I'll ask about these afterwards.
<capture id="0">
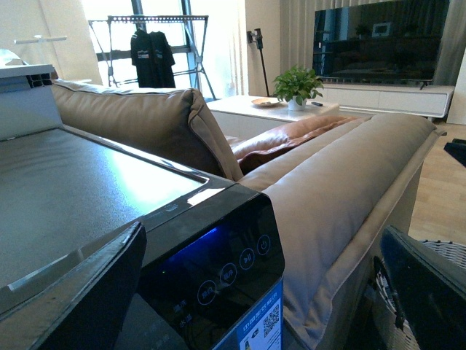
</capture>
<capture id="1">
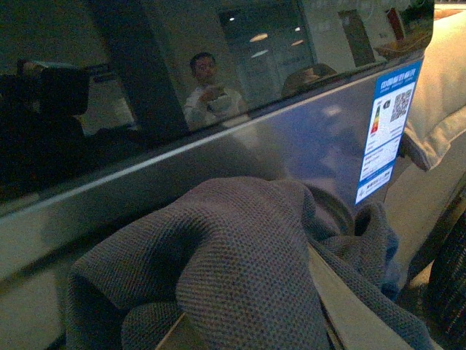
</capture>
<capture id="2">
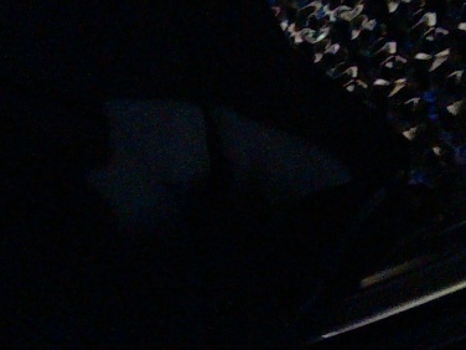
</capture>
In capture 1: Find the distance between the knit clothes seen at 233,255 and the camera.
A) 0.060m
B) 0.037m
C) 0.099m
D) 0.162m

A) 0.060m

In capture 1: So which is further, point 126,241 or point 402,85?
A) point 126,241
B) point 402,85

B) point 402,85

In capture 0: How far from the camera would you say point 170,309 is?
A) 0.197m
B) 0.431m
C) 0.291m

A) 0.197m

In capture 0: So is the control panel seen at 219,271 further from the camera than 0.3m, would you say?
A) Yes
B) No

B) No

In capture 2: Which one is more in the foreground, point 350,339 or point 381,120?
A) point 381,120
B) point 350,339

B) point 350,339

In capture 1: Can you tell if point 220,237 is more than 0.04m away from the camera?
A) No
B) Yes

B) Yes

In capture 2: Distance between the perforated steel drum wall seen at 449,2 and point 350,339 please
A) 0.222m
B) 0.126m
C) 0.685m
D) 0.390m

A) 0.222m

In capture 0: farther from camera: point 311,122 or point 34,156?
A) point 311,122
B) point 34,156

A) point 311,122

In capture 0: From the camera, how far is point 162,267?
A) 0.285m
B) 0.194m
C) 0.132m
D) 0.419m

B) 0.194m

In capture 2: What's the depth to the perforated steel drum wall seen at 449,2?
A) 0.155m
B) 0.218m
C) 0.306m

C) 0.306m

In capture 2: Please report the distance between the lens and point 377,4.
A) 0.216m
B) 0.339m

B) 0.339m

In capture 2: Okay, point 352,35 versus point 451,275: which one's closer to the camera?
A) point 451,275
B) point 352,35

A) point 451,275

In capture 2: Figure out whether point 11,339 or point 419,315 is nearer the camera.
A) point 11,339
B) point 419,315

A) point 11,339

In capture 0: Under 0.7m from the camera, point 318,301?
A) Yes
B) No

A) Yes

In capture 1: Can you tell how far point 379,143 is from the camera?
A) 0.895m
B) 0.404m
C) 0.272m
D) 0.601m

C) 0.272m

